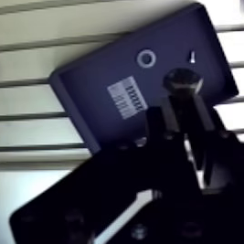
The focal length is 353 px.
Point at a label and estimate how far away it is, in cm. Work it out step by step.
Position in the image: (125, 96)
Edges: (118, 80), (135, 114)
Size in pixels = sqrt((135 - 118)^2 + (114 - 80)^2) = 38 px
Real size ≈ 5.1 cm
Depth = focal length * real size / size in pixels = 353 * 5.1 / 38 = 47.4 cm
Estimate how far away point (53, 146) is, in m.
0.495
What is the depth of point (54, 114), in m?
0.479
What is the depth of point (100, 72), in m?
0.446
